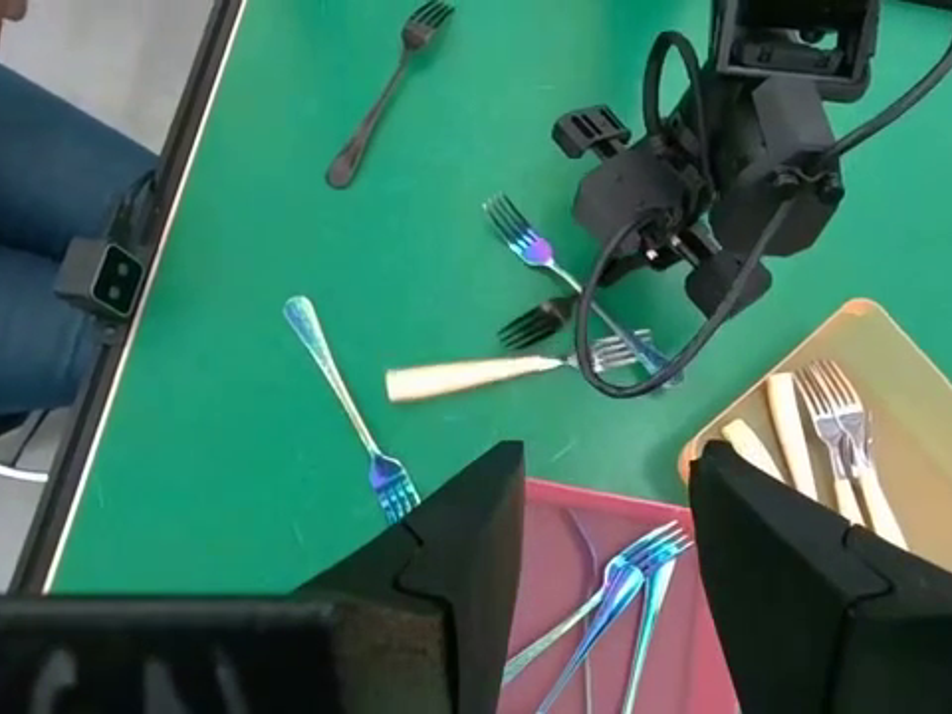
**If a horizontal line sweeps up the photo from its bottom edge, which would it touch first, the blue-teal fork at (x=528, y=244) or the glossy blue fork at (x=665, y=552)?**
The glossy blue fork

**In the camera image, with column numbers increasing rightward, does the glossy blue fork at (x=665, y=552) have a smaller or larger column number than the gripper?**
Larger

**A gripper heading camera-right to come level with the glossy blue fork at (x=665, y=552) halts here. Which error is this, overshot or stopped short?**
Stopped short

